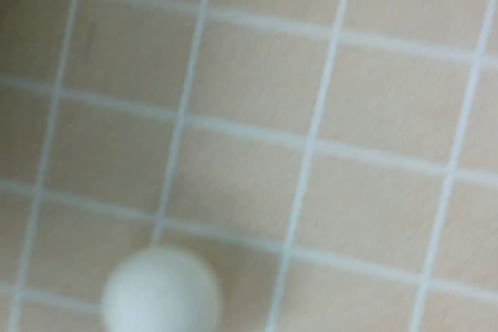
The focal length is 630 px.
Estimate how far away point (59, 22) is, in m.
0.233
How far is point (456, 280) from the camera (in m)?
0.215
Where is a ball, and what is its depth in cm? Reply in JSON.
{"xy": [160, 302], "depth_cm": 22.0}
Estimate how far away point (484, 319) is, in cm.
21.4
